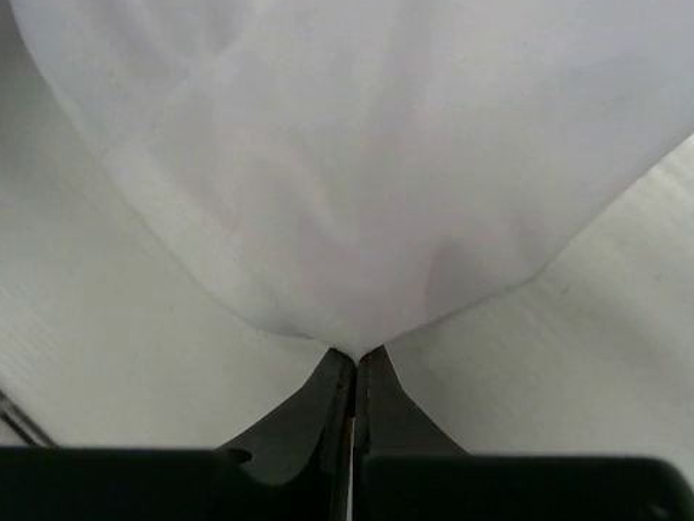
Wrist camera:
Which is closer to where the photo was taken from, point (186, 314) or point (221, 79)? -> point (221, 79)
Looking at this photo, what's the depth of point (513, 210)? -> 15.4 cm
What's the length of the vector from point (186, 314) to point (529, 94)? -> 13.1 cm
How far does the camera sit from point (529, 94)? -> 14.7 cm
